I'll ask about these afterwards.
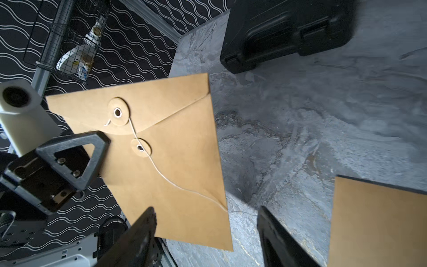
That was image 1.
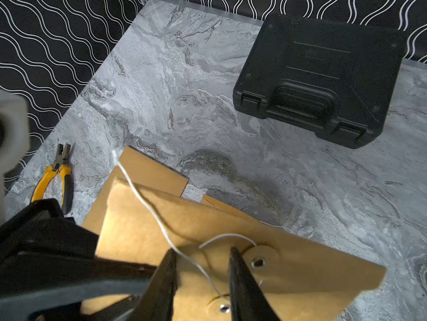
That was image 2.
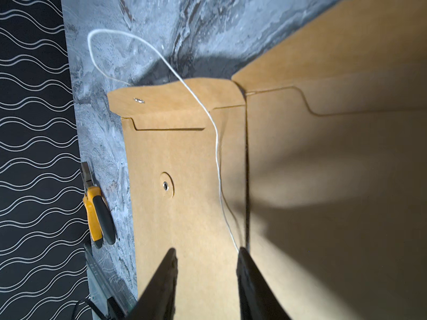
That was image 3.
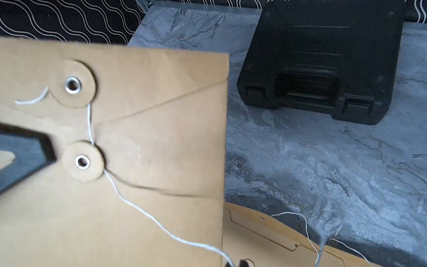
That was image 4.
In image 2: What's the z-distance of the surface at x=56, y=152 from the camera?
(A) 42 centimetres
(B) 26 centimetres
(A)
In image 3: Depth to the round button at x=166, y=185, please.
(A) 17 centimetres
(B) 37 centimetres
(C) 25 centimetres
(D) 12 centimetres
(A)
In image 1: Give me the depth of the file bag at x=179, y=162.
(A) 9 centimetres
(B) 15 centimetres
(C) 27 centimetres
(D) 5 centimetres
(B)
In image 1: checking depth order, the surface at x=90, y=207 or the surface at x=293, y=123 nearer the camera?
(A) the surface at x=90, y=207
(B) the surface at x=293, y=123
(B)
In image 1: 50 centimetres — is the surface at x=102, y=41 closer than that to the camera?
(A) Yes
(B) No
(B)
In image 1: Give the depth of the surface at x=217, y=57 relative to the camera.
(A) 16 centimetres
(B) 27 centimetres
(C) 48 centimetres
(C)
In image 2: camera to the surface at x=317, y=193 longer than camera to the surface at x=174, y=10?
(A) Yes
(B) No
(B)
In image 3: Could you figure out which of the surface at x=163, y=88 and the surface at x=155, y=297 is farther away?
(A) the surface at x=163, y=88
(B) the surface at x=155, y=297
(A)
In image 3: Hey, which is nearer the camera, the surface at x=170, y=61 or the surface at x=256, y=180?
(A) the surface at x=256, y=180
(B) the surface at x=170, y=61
(A)
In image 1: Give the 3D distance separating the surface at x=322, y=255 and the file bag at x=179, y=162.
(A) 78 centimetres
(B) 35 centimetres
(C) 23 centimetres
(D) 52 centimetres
(C)
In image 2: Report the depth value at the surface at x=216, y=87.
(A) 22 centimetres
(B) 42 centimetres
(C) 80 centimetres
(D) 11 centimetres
(B)
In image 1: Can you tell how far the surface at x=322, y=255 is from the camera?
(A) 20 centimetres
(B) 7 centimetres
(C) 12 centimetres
(A)
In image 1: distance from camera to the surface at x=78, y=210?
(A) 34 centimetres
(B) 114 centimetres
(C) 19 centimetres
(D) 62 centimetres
(D)
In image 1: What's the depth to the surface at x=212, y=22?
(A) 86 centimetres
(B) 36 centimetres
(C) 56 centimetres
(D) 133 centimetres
(C)
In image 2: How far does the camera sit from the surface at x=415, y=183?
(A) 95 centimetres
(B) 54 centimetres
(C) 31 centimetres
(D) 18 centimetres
(C)
